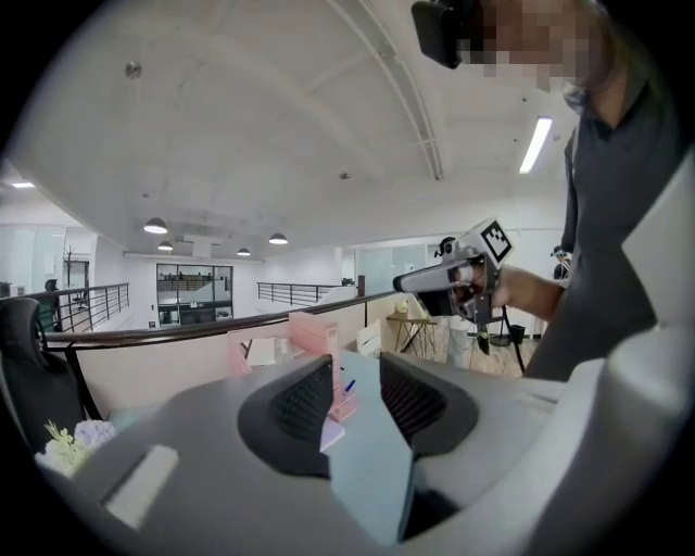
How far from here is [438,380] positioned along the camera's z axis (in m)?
0.062

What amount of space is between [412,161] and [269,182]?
3.375 meters

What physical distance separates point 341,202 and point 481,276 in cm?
480.6

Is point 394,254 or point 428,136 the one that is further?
point 394,254

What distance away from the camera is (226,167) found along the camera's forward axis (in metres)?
2.658

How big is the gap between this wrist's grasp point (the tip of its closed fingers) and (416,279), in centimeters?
13.8

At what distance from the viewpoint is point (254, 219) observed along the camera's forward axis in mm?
5279

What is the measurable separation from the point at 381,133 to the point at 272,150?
6.841ft

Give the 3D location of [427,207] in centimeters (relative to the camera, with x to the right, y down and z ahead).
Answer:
(180.4, -155.4, 343.6)

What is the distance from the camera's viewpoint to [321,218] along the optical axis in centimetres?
490.1

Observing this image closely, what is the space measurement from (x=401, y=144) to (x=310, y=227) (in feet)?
11.871

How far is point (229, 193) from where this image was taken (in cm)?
356.6

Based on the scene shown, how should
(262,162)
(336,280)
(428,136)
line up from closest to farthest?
(428,136) < (262,162) < (336,280)

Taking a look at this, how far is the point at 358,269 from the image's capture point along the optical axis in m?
6.030

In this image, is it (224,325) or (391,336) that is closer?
(224,325)

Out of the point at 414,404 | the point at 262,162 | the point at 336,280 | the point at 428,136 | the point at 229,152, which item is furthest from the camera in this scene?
the point at 336,280

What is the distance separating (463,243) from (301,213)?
5.726 metres

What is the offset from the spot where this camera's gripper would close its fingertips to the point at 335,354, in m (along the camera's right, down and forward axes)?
(-0.057, 0.209, 0.387)

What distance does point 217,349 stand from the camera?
0.522m

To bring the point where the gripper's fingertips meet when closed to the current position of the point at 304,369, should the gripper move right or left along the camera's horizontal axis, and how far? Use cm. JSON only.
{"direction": "left", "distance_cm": 3.3}

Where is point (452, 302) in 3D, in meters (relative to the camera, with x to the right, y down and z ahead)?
(0.176, 0.049, 0.252)

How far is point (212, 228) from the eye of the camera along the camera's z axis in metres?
4.981

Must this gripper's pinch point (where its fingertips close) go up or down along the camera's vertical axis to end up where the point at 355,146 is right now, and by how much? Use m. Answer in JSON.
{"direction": "up", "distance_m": 2.451}

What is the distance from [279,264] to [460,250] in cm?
676.5

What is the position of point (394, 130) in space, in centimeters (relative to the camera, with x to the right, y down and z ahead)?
(76.7, -246.8, 220.0)

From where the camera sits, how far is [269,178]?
3.360 metres

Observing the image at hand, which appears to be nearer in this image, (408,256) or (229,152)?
(229,152)
